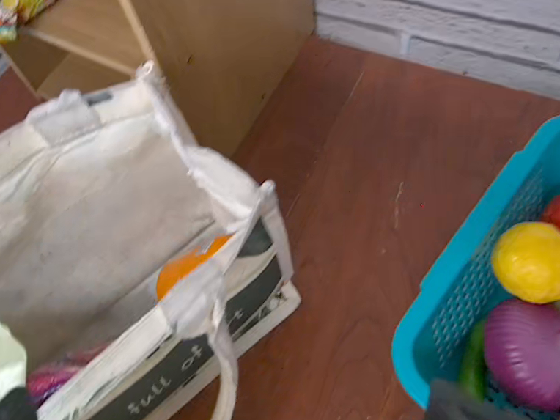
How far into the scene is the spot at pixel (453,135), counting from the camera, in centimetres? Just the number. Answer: 56.4
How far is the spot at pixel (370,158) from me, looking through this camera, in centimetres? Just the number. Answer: 56.3
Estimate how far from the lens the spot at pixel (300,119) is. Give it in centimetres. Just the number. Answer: 60.1
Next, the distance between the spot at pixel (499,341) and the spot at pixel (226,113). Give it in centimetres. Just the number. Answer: 31.8
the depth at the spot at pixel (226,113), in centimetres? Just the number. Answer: 53.4
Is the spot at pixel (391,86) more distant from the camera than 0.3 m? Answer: yes
